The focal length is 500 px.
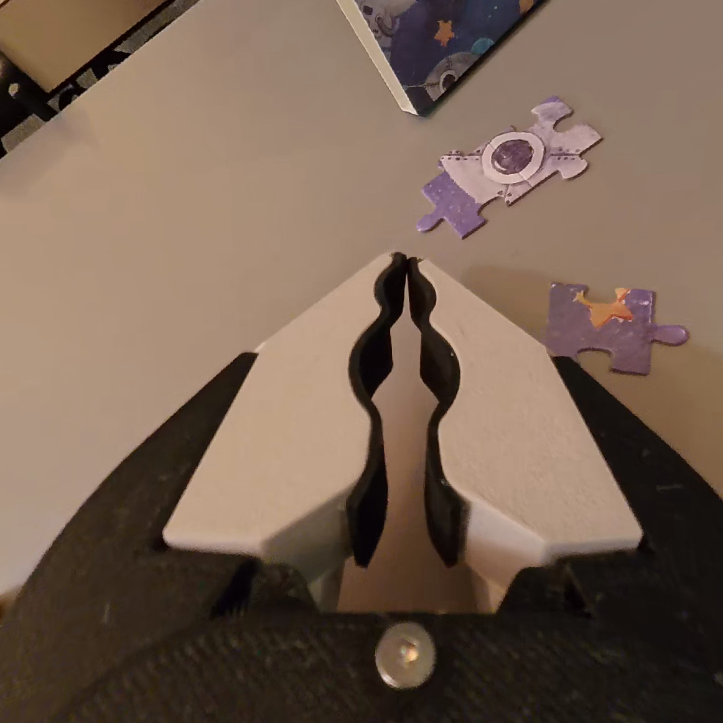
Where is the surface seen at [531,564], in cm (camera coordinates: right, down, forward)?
(2.3, 2.6, 6.6)

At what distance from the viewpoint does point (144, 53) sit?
25.3 cm

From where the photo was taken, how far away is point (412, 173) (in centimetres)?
18.6

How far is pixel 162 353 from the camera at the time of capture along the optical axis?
20.2 centimetres

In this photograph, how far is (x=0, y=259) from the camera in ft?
0.800

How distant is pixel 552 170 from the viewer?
0.166m

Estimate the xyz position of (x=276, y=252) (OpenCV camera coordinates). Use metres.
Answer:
(-0.032, -0.044, 0.197)

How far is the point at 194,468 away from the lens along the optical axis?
7.9 cm

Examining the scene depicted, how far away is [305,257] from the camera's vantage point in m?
0.192

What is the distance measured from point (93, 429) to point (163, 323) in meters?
0.046

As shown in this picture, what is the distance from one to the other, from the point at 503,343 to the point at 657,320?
0.079 meters

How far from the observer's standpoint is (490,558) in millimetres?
72

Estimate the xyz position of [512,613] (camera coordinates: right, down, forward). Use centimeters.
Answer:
(1.8, 2.9, 5.9)

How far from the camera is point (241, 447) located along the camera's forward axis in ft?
0.268
